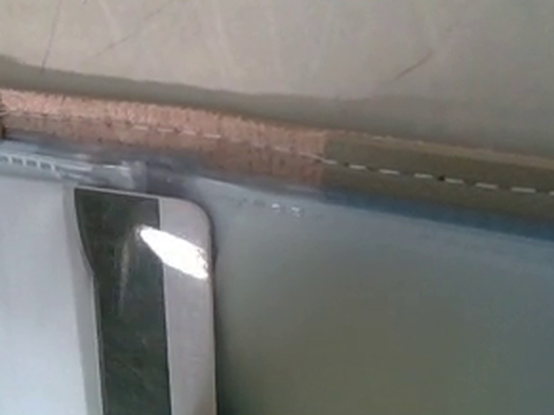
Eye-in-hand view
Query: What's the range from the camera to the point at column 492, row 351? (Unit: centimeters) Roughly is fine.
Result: roughly 8 cm
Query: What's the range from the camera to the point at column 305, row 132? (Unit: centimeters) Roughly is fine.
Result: roughly 8 cm
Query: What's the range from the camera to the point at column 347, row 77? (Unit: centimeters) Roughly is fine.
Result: roughly 8 cm
